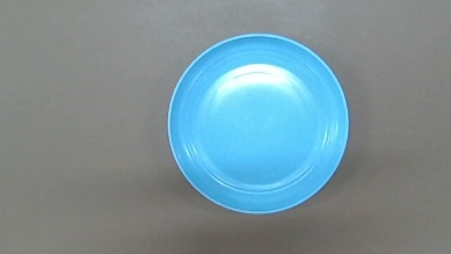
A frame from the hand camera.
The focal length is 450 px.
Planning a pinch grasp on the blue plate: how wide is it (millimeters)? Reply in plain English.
About 197 mm, judging by the image.
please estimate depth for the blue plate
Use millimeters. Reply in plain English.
Approximately 507 mm.
